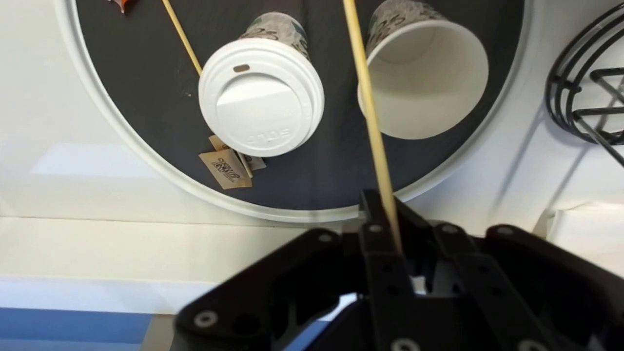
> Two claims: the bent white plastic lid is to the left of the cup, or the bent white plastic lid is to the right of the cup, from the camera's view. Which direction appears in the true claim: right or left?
Left
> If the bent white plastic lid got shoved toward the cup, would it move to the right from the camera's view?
Yes
